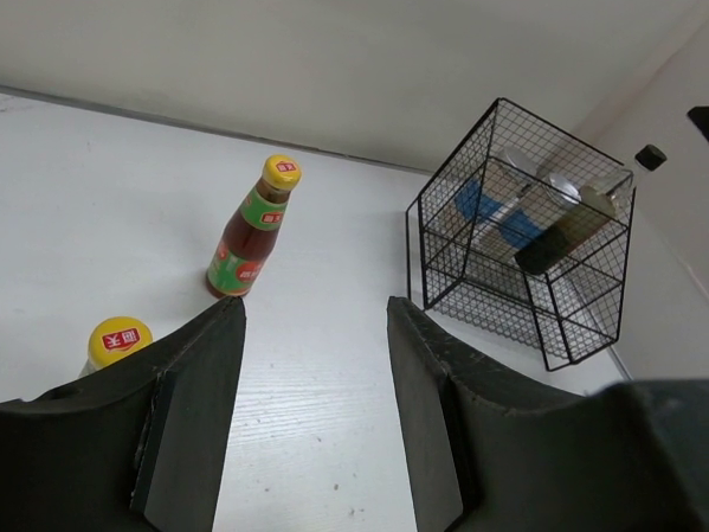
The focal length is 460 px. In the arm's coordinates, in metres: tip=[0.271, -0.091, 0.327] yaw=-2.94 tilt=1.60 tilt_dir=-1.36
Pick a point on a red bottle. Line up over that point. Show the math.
Red bottle: at (250, 235)
Where the gripper would land: (159, 512)
Gap right in the picture ≈ 0.016 m
Gap up in the picture ≈ 0.214 m
Picture right, in the arm's axes = (cos(yaw), sin(yaw)) = (cos(-2.94), sin(-2.94)) = (-0.980, -0.200)
Picture up, in the arm's axes = (-sin(yaw), cos(yaw)) = (0.200, -0.980)
Move = gap right × picture right + gap up × picture up = 0.016 × (-0.980, -0.200) + 0.214 × (0.200, -0.980) = (0.027, -0.213) m
Target = tip + move = (0.271, -0.091) + (0.027, -0.213) = (0.298, -0.304) m
Distance to move = √(0.027² + (-0.213)²) = 0.215 m
Lined up already (within 0.02 m)? 0.215 ≥ 0.02, so no
